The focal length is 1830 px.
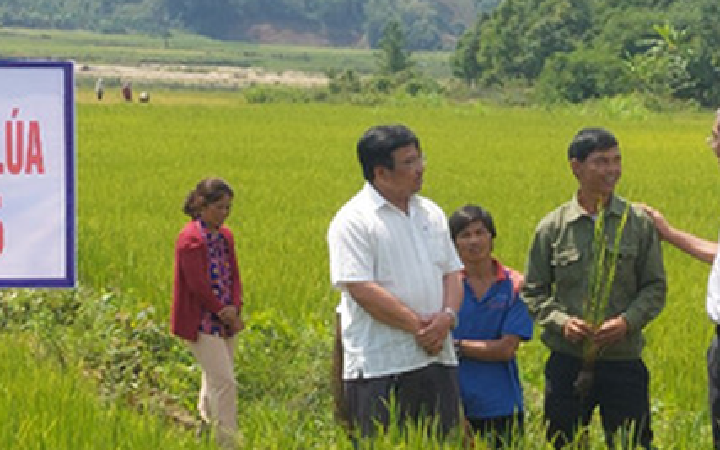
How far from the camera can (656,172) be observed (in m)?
26.1

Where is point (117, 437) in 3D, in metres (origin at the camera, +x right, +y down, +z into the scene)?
(-0.76, 0.67, 5.71)

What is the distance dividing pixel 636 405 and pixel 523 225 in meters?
11.4

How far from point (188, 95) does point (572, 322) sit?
66.3 metres

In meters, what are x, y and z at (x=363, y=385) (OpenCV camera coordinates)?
(0.01, 0.49, 5.61)

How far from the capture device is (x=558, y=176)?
83.1 ft

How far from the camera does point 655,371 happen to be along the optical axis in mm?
9035

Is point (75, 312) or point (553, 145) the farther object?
point (553, 145)

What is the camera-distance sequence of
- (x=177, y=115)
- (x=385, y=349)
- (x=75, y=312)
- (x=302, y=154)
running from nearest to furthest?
(x=385, y=349), (x=75, y=312), (x=302, y=154), (x=177, y=115)

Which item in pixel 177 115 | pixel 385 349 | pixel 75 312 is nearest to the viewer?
pixel 385 349

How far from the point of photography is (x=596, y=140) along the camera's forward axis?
590 cm

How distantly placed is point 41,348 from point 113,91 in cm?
7019

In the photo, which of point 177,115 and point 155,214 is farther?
point 177,115

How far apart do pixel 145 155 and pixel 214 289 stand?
70.2ft

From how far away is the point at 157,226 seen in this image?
16.5m

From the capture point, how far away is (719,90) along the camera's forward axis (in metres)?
62.1

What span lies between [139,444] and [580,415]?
1521 millimetres

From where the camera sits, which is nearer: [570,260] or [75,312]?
[570,260]

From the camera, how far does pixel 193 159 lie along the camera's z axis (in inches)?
1121

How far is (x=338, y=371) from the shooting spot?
5.88m

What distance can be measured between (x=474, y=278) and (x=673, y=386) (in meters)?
2.82

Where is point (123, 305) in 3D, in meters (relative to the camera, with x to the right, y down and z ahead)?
(-1.44, 0.49, 11.11)

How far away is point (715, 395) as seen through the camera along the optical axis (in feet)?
19.2
